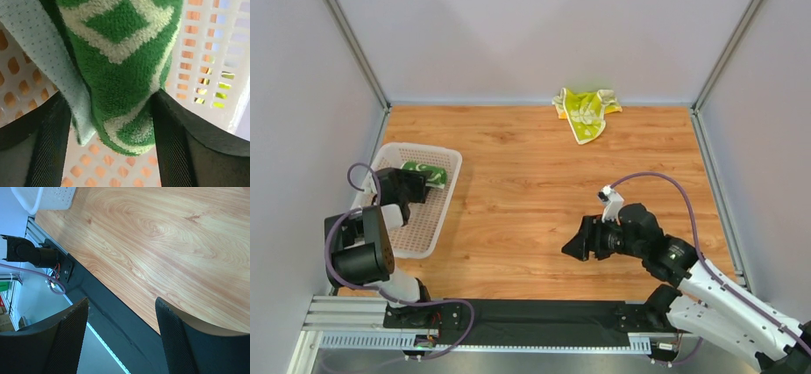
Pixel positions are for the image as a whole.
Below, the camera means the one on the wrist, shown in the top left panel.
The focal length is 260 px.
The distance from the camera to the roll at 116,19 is 3.6 in.
